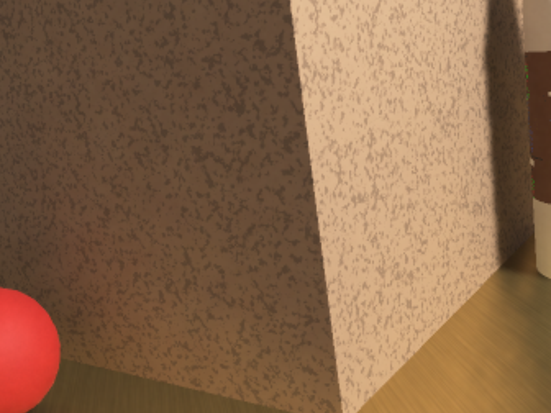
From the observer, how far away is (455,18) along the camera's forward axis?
375mm

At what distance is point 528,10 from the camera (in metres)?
0.387

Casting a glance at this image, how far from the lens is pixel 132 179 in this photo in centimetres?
31.6

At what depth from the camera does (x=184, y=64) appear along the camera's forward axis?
0.284 metres

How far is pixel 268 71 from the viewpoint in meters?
0.266

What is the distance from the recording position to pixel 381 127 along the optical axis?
12.31 inches

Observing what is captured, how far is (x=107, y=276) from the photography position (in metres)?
0.342

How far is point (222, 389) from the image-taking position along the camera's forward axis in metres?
0.322

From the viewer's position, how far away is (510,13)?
1.447 ft
